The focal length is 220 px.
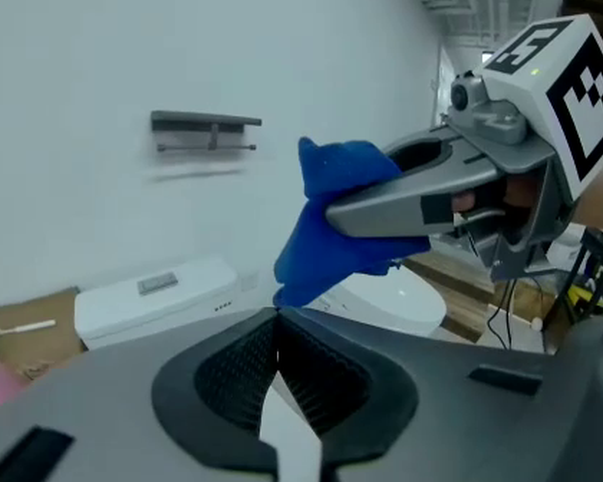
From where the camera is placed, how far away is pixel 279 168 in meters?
0.794

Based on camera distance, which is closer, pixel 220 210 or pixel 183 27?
pixel 183 27

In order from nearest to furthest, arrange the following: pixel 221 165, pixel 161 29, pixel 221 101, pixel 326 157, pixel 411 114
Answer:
pixel 326 157 → pixel 161 29 → pixel 221 101 → pixel 221 165 → pixel 411 114

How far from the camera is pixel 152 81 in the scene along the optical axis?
364mm

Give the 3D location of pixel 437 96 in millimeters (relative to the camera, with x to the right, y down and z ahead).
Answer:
(1739, -1685, 2104)

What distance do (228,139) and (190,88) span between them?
0.195 m

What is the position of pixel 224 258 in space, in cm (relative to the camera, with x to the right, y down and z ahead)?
(-28.2, 7.2, 77.8)

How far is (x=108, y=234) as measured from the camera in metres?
0.448

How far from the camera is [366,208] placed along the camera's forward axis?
4.76 inches

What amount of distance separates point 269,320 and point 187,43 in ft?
2.185

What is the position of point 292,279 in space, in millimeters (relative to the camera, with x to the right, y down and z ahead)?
(-7, 28, 163)

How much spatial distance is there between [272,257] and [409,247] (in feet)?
2.819

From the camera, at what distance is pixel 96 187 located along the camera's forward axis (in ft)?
1.254

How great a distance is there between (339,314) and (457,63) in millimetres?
4043

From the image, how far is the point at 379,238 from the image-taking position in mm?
138

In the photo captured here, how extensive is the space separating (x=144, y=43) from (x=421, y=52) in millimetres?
2317

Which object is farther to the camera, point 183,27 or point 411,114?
point 411,114

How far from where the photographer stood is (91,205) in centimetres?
38.8

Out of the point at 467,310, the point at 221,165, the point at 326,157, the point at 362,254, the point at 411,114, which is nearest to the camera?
the point at 326,157

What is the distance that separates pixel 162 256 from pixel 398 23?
79.40 inches

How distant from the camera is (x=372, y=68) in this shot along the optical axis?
3.255 ft

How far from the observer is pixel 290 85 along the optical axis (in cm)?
66.7

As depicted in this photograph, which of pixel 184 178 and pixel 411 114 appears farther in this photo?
pixel 411 114
